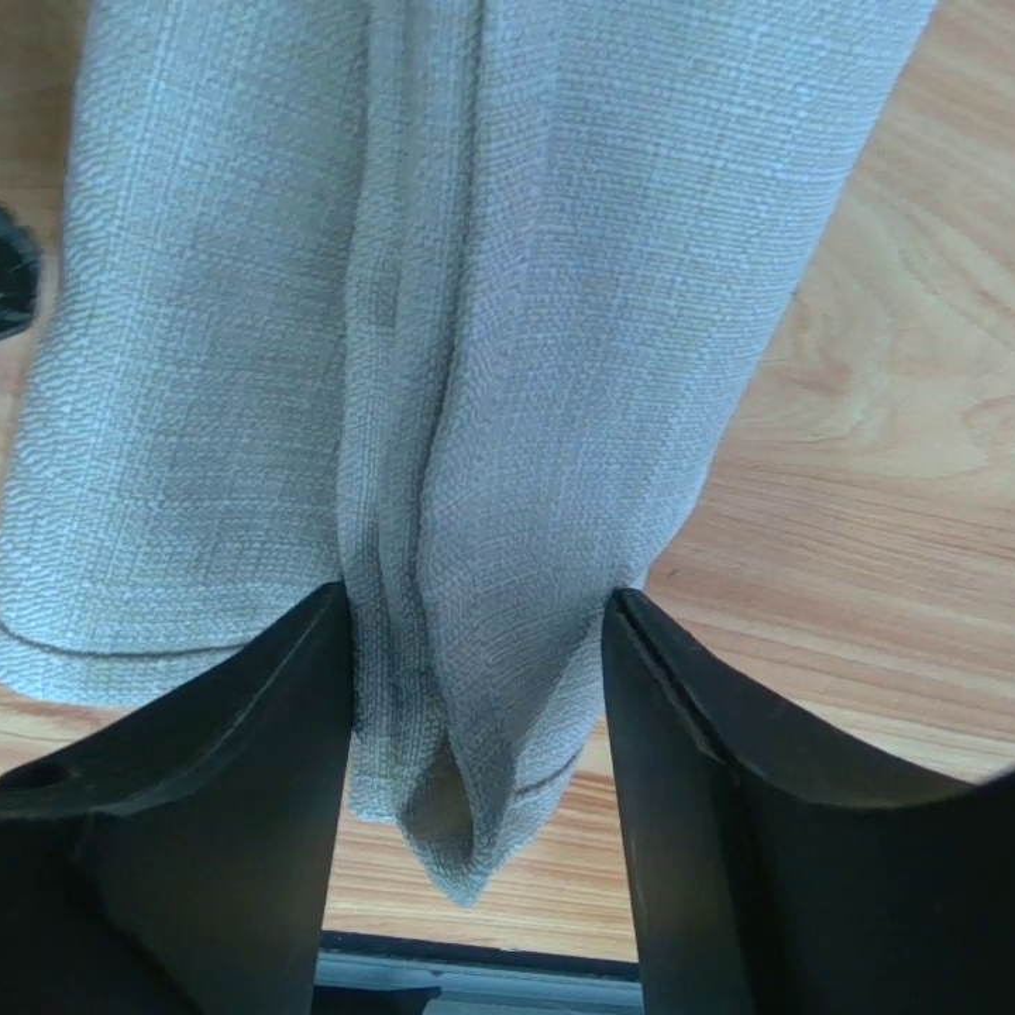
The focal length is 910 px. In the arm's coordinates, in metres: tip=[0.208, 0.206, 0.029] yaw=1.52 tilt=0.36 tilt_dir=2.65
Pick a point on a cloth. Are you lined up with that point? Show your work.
Cloth: pixel (444, 216)
Going straight down, the gripper lands at: (476, 608)
Gap right in the image ≈ -0.004 m
Gap up in the image ≈ 0.065 m
Image right, in the arm's axes = (cos(yaw), sin(yaw)) = (cos(1.52), sin(1.52)) = (0.051, 0.999)
Image up, in the arm's axes = (-sin(yaw), cos(yaw)) = (-0.999, 0.051)
Move = gap right × image right + gap up × image up = -0.004 × (0.051, 0.999) + 0.065 × (-0.999, 0.051) = (-0.065, -0.001) m
Goal = tip + move = (0.208, 0.206) + (-0.065, -0.001) = (0.143, 0.205) m
Distance to move = √((-0.065)² + (-0.001)²) = 0.065 m
Lined up (within 0.02 m)? 0.065 ≥ 0.02, so no
